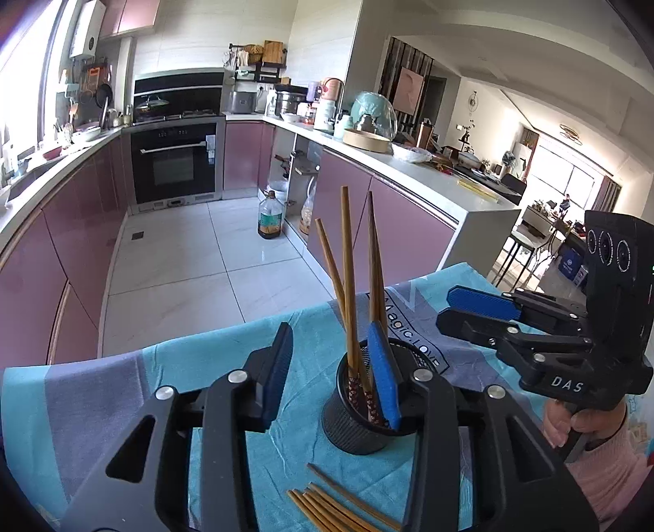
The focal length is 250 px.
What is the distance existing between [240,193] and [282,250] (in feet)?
2.936

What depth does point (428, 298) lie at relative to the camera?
402 millimetres

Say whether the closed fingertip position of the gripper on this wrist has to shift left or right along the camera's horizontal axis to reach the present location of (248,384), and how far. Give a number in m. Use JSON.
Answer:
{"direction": "left", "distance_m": 0.027}

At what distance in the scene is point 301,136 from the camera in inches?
55.76

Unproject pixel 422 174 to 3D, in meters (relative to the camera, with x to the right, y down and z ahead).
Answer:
(0.339, -0.324, 0.827)

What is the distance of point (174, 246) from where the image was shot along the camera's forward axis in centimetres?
147.0

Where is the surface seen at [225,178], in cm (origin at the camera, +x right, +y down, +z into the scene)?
(-91.6, -75.2, 198.6)

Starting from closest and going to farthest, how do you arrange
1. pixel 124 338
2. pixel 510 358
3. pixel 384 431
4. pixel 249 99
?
pixel 510 358 < pixel 384 431 < pixel 124 338 < pixel 249 99

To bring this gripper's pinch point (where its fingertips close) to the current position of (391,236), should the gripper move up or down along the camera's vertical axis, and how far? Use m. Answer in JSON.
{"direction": "up", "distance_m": 0.133}

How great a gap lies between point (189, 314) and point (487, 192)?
1.485 m

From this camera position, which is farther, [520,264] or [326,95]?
[520,264]

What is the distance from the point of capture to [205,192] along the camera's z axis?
1.956m

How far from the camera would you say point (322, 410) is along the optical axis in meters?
0.229

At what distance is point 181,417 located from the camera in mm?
62

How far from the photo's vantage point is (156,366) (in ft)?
0.688

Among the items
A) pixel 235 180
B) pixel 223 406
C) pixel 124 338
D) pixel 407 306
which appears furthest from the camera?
pixel 235 180

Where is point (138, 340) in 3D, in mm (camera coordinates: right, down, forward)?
(-892, 359, 886)

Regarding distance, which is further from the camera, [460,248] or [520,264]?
[520,264]

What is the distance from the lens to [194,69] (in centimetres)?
149.8

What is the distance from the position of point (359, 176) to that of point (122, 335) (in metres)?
1.329

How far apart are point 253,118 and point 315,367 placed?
2.070 metres

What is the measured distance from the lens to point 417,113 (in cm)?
313.2

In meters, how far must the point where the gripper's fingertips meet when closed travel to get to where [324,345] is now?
0.177

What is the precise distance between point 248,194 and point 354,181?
1.486 metres

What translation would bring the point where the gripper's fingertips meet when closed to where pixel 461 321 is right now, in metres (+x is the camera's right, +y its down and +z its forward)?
(0.082, 0.001, 0.006)

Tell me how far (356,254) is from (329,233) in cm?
25.9

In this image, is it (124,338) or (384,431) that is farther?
(124,338)
